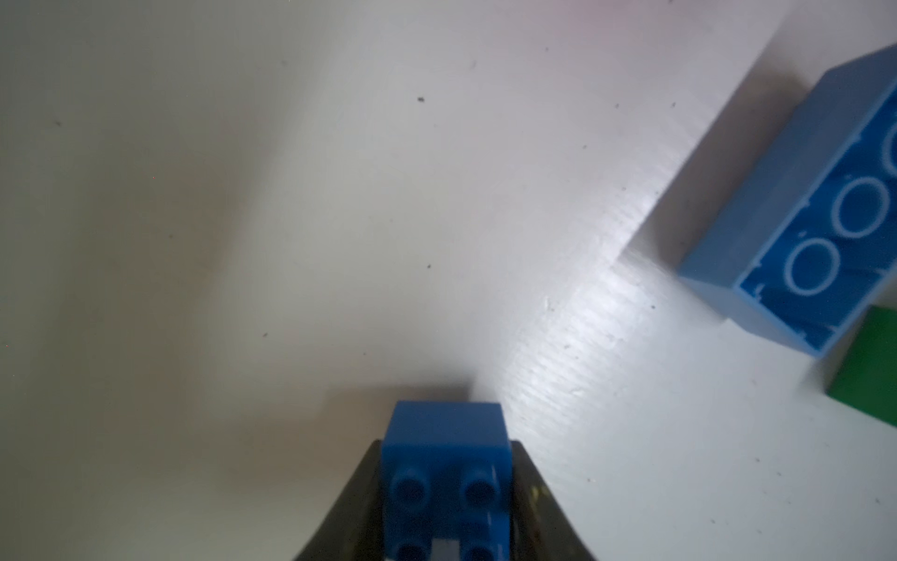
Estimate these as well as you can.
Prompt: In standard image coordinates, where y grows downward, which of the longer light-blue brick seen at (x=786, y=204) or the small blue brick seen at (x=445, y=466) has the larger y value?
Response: the small blue brick

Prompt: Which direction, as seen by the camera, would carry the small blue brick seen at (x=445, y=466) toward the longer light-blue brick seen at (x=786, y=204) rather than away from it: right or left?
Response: right

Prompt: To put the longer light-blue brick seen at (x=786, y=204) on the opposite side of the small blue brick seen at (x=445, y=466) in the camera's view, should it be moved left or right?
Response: left

